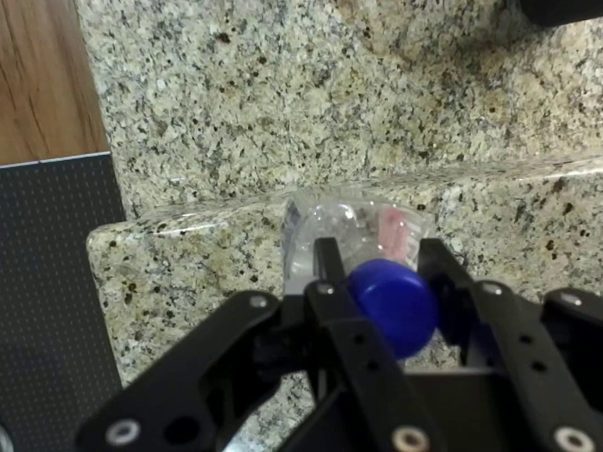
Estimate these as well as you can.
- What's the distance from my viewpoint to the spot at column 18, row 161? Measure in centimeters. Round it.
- 128 cm.
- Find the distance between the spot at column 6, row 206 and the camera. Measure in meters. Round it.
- 1.30 m.
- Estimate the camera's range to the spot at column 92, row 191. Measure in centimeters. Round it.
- 131 cm.
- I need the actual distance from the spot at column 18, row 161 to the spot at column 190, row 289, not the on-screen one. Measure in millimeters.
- 1144 mm.
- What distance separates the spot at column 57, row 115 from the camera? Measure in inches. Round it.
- 49 in.
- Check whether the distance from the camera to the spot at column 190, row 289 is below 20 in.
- Yes.
